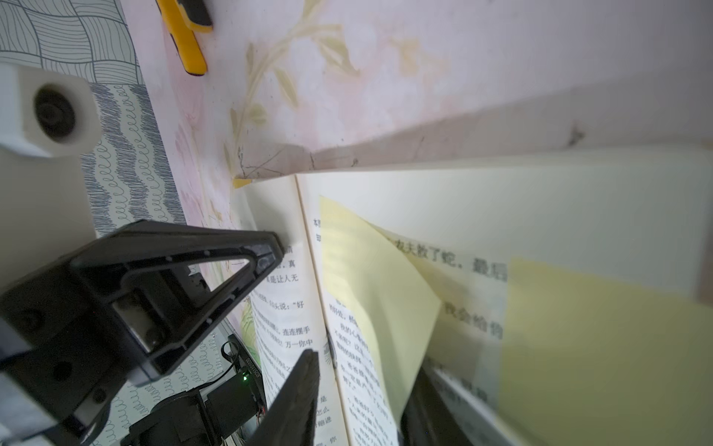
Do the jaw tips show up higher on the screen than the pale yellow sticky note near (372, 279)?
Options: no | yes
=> no
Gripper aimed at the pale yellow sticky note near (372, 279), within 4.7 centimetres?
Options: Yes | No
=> Yes
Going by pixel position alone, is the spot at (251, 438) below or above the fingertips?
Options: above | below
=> below
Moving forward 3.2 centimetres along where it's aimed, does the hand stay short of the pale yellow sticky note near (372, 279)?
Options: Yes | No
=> No
